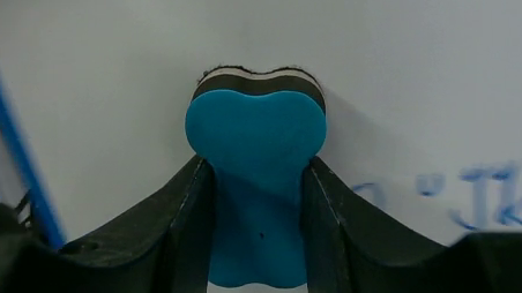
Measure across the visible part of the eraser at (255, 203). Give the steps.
True size: about 6.6 cm
Edges: (255, 73), (255, 283)
Size in pixels = 283 - 73 = 210 px
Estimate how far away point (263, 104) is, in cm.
12.5
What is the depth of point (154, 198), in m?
0.102
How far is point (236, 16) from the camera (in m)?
0.130
